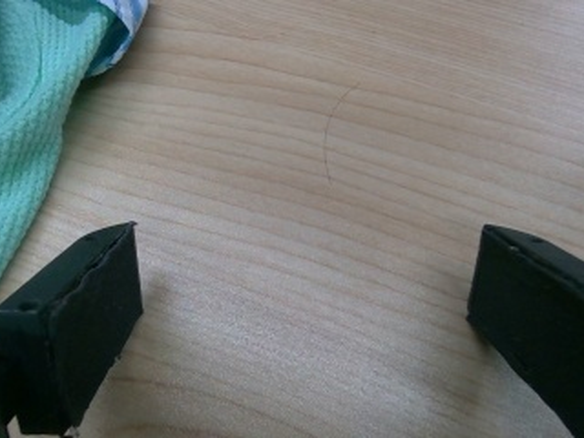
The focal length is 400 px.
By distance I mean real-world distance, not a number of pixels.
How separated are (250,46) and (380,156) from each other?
0.213 feet

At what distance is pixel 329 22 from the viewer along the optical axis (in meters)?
0.153

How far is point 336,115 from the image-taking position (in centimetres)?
13.0

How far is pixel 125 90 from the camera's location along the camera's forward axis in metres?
0.132

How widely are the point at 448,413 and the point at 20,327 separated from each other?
0.087m

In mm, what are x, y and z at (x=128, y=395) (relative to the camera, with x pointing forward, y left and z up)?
(89, 38, -41)

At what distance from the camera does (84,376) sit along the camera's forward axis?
6.5cm

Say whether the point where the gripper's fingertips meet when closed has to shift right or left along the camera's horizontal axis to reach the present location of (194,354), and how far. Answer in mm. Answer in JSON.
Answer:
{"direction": "left", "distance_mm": 26}

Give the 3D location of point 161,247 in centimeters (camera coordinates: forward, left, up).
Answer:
(10.6, 3.6, -0.8)

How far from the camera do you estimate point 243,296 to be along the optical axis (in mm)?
101

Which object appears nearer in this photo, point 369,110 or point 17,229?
point 17,229

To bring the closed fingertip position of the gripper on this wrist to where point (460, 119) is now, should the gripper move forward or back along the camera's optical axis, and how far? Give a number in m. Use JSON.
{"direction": "forward", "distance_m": 0.019}

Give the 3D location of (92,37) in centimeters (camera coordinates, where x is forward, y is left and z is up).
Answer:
(12.0, 6.3, 5.7)

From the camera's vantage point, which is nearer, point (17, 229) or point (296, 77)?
point (17, 229)

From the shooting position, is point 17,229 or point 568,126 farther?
point 568,126

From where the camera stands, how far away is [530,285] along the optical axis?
0.241ft

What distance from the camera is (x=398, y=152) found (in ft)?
0.408

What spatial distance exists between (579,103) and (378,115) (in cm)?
6.8

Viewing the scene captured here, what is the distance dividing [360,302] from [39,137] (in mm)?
102

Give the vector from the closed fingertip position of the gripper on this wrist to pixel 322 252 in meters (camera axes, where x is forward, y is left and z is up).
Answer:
(-0.005, -0.006, -0.001)

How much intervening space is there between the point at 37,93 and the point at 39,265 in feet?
0.163

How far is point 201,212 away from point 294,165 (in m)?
0.031

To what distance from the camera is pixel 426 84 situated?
0.455ft

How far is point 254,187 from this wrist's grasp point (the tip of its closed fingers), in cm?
2.3

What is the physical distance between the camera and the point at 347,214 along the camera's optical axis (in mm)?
113
